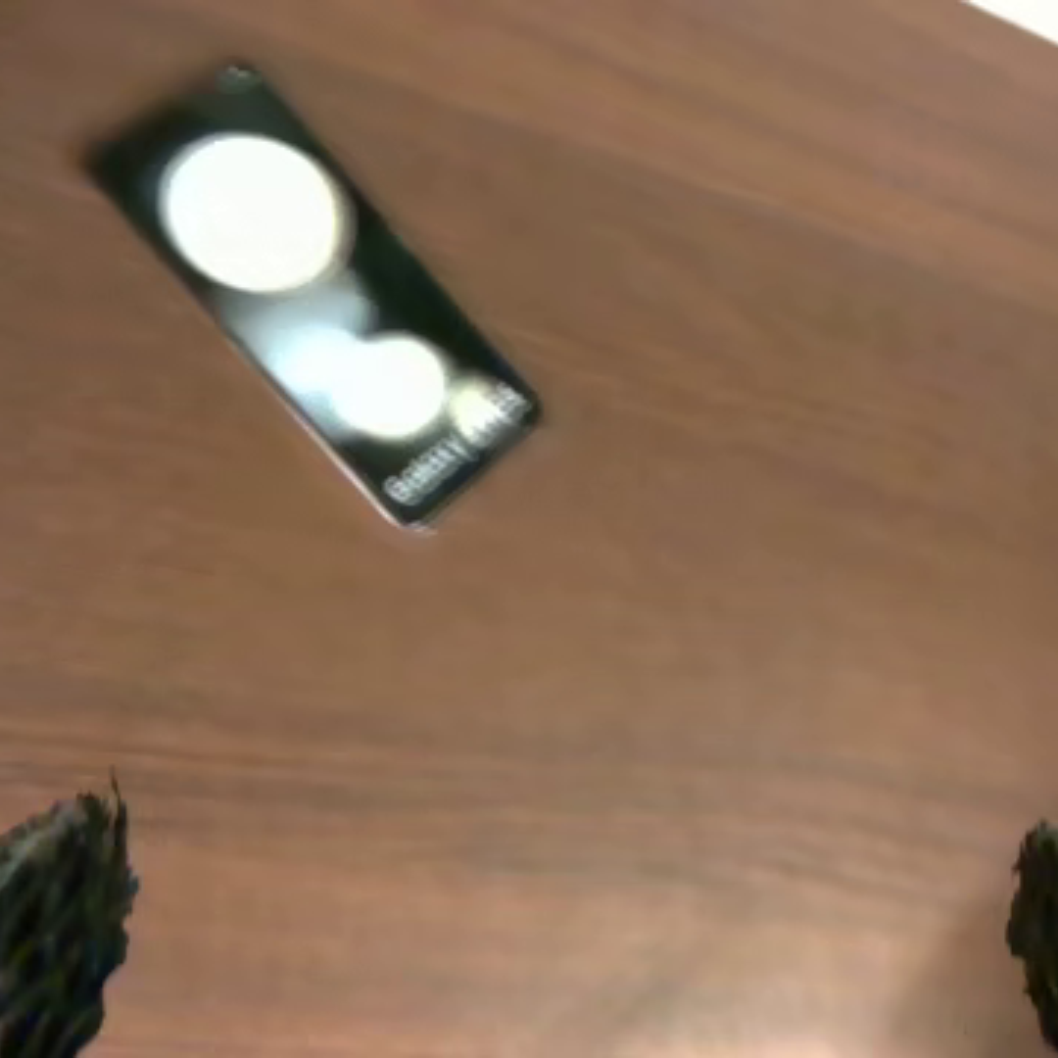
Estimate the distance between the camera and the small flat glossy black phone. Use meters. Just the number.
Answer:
0.332
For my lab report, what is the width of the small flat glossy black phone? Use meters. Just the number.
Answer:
0.071
